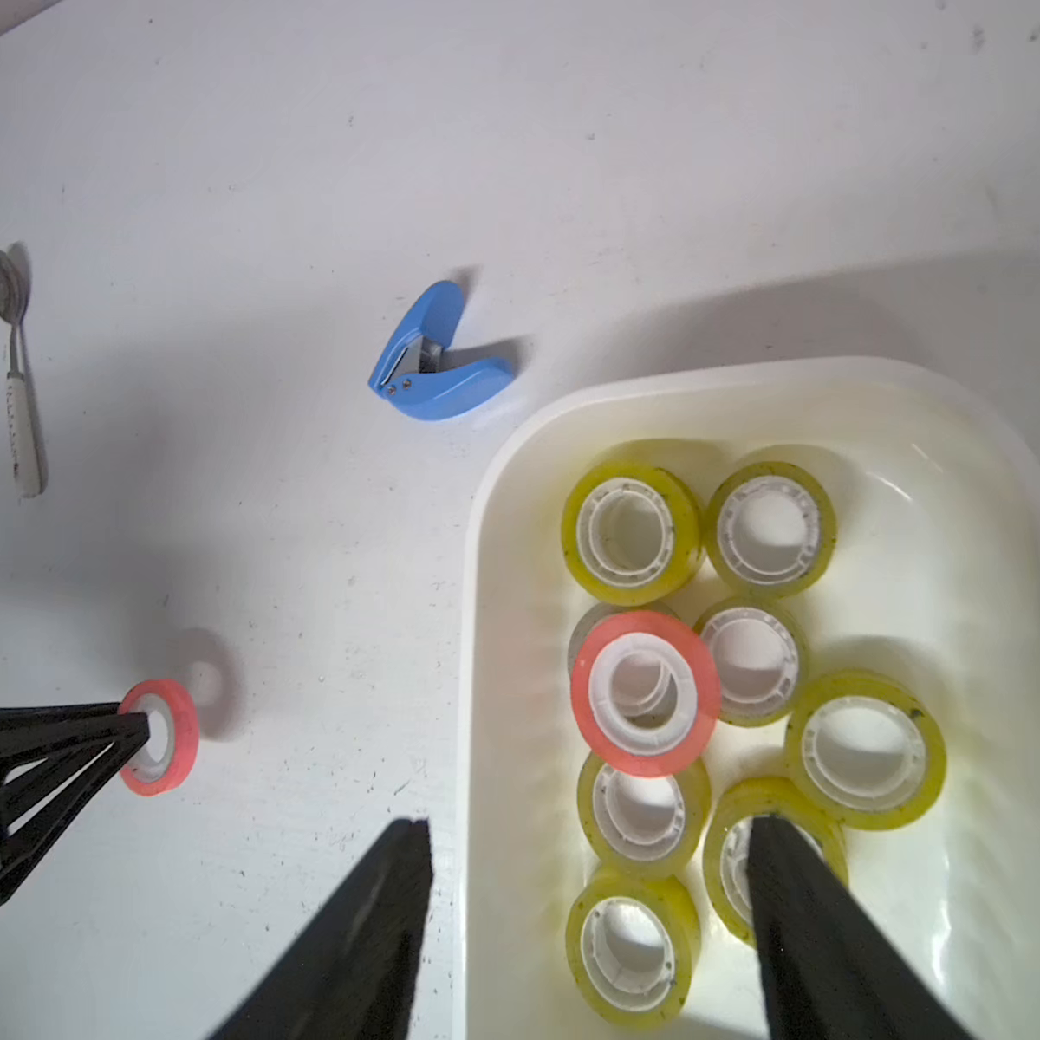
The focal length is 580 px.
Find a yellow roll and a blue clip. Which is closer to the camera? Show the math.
Yellow roll: at (873, 803), depth ≈ 18.7 cm
Blue clip: at (434, 392), depth ≈ 25.5 cm
Compare the depths: 18.7 < 25.5
Answer: yellow roll
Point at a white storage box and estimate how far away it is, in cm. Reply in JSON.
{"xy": [937, 604], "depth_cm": 19.9}
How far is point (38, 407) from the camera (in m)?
0.399
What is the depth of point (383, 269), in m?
0.302
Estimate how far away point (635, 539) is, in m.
0.219
